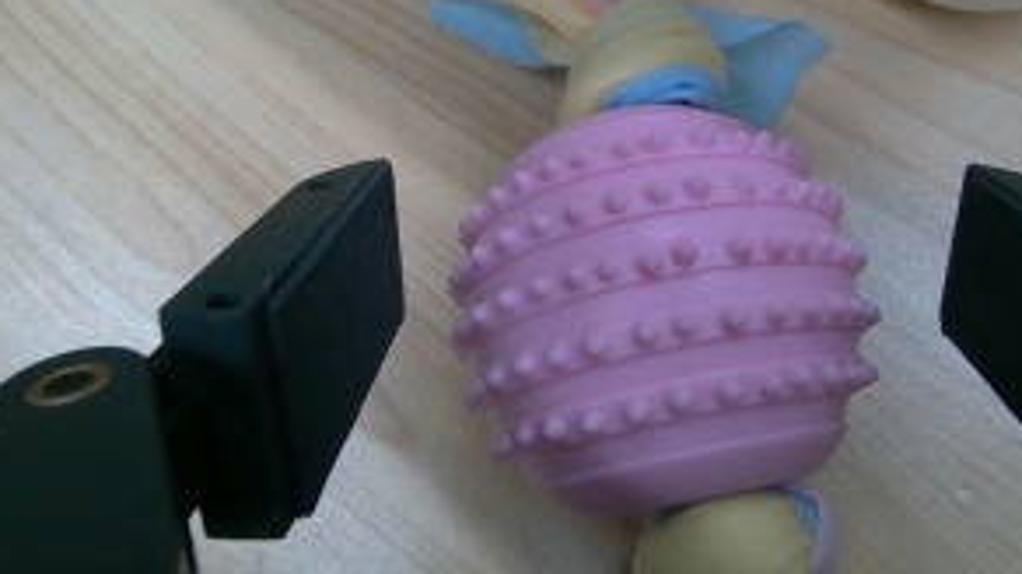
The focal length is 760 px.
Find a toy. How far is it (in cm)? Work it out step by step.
Location: (666, 320)
Edge pixels: (475, 209), (807, 158)
Apparent size = sqrt((807 - 475)^2 + (209 - 158)^2) = 336 px
Actual size ≈ 3.7 cm
Depth = focal length * actual size / apparent size = 760 * 3.7 / 336 = 8.4 cm
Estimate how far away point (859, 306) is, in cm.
7.8
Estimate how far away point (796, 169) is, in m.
0.084
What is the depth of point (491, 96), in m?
0.145
